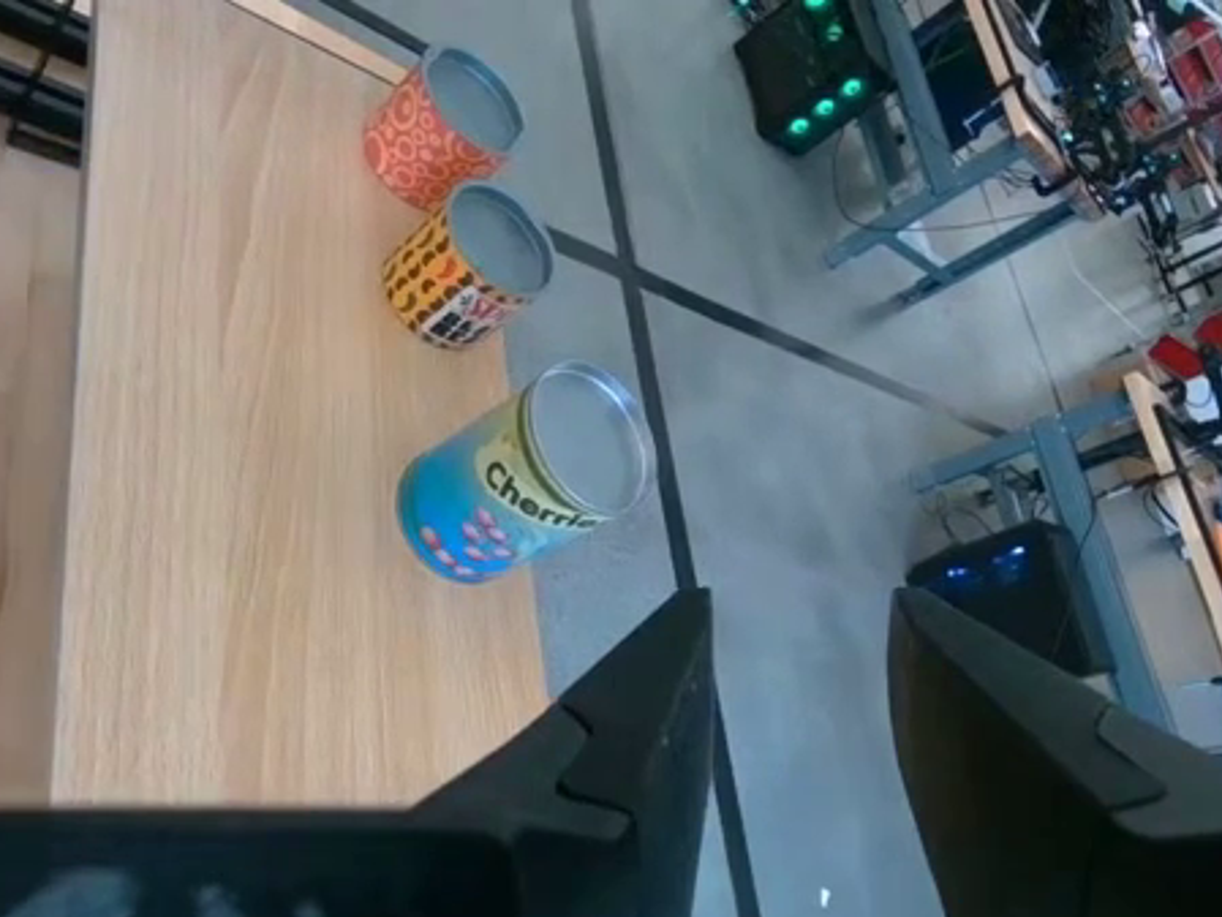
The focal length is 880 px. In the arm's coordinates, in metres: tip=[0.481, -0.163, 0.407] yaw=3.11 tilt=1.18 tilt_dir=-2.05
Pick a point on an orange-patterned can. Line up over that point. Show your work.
Orange-patterned can: pixel (469, 270)
Spot straight below the gripper: (84, 902)
Gap right in the picture: about 0.041 m
Gap up in the picture: about 0.265 m
Picture right, in the arm's axes = (cos(yaw), sin(yaw)) = (cos(3.11), sin(3.11)) = (-1.000, 0.032)
Picture up, in the arm's axes = (-sin(yaw), cos(yaw)) = (-0.032, -1.000)
Move = gap right * picture right + gap up * picture up = 0.041 * (-1.000, 0.032) + 0.265 * (-0.032, -1.000) = (-0.049, -0.264) m
Goal = tip + move = (0.481, -0.163) + (-0.049, -0.264) = (0.432, -0.427) m
Length of the move = sqrt((-0.049)^2 + (-0.264)^2) = 0.269 m
Already lined up (within 0.02 m)? 0.269 >= 0.02, so no
